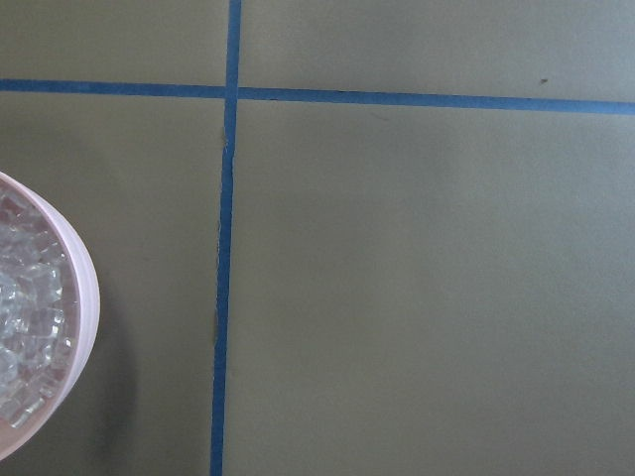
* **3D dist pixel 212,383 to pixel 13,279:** 6.4 inches
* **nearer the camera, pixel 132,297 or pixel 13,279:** pixel 13,279
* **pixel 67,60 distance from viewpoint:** 14.8 inches
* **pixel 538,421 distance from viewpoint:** 14.9 inches
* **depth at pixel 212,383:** 14.6 inches
